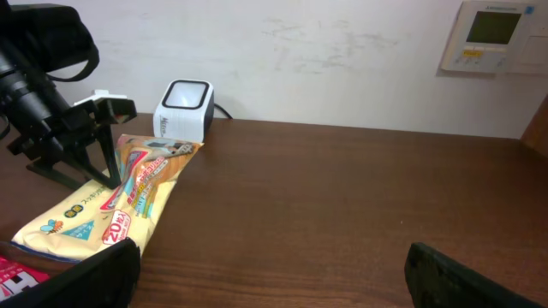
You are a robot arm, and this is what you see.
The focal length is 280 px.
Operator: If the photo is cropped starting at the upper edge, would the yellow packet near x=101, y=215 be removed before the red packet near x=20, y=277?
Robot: yes
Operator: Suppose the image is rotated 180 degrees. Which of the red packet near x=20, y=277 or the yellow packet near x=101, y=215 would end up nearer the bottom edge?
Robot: the yellow packet
